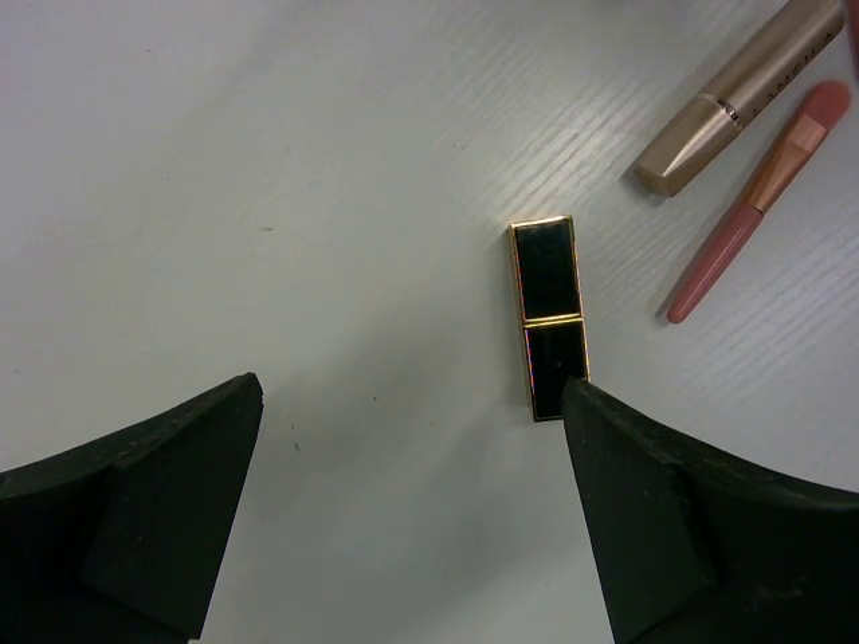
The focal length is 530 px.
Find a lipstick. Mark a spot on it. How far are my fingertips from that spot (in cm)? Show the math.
Where the fingertips would meet: at (410, 388), depth ~ 14.9 cm
Lipstick: at (807, 26), depth ~ 17.6 cm
Forward = object depth - fingertip depth = 17.6 - 14.9 = 2.7 cm
Right of the fingertips ~ 13.3 cm
Down from the fingertips ~ -11.9 cm
Straight-line distance = sqrt(forward**2 + right**2 + down**2) = sqrt(2.7**2 + 13.3**2 + (-11.9)**2) = 18.0 cm
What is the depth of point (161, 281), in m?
0.224
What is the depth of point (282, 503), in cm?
23.0
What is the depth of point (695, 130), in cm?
18.3
